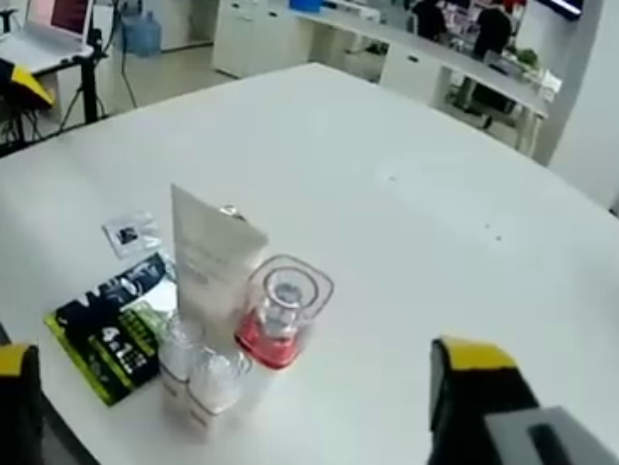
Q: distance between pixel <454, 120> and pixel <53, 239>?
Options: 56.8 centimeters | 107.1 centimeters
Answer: 107.1 centimeters
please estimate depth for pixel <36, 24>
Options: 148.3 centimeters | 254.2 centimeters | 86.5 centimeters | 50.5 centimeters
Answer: 50.5 centimeters
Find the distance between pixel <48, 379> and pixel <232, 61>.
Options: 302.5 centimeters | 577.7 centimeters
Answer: 302.5 centimeters
